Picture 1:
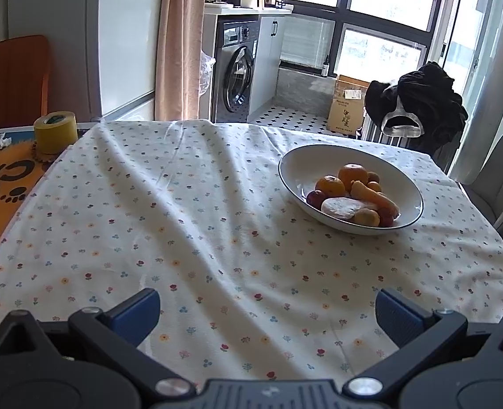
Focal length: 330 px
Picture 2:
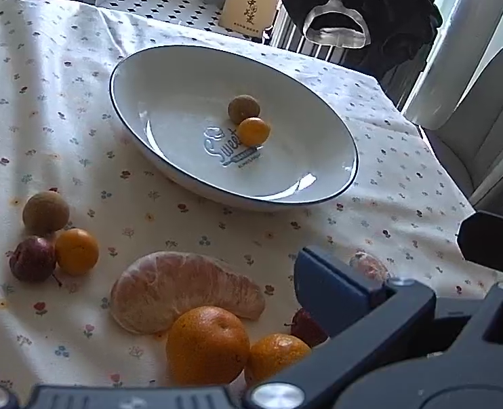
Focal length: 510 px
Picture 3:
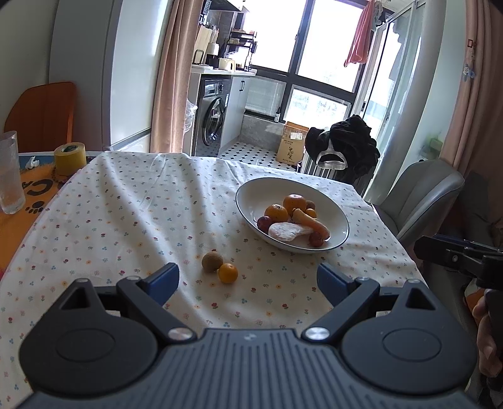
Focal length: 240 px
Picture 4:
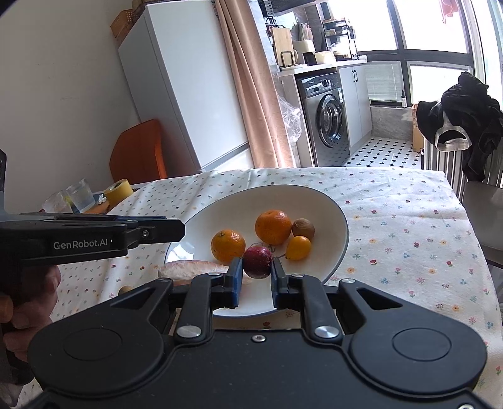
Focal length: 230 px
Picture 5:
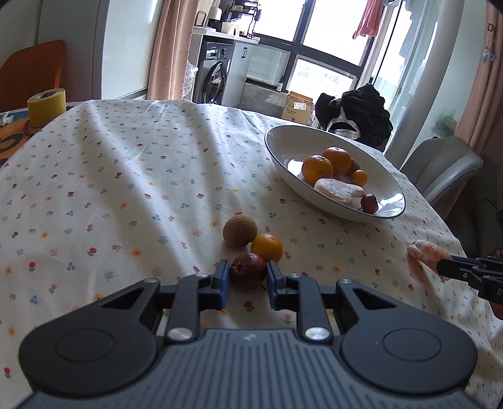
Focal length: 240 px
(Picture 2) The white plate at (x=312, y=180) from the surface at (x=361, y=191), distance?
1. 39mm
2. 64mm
2.
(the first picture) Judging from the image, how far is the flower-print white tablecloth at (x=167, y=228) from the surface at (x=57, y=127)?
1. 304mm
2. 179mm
1.
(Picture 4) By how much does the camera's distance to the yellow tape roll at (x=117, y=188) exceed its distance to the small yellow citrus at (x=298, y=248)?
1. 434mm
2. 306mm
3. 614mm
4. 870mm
2.
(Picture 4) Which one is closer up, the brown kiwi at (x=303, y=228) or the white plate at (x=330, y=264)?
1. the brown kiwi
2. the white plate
2.
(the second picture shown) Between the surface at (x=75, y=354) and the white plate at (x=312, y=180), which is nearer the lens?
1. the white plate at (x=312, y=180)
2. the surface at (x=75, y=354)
2.
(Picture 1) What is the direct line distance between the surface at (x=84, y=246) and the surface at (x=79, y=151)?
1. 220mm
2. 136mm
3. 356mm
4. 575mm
1.
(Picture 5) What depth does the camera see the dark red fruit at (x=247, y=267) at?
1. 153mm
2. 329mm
1.
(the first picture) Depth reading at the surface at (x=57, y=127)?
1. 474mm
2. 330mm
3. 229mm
1.
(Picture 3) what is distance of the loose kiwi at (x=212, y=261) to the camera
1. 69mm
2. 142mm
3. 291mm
3.
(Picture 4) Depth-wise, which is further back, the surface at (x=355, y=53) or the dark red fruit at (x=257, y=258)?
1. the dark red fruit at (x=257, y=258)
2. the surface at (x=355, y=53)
2.
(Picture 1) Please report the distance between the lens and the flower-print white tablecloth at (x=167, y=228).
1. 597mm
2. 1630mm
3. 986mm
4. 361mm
4.
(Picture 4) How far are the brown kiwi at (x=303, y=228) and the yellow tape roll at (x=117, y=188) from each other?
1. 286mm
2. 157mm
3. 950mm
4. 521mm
4.
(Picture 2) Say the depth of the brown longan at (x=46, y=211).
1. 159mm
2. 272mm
2.
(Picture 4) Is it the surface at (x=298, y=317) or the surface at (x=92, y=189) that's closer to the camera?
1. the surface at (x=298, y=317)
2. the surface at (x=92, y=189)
1.
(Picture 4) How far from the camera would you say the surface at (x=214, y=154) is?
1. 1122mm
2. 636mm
1.
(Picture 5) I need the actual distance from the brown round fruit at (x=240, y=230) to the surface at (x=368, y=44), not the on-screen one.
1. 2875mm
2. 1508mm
1.
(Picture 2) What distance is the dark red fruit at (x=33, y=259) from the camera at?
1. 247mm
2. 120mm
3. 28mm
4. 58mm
1.
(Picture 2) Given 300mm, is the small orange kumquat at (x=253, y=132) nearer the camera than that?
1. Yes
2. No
2.
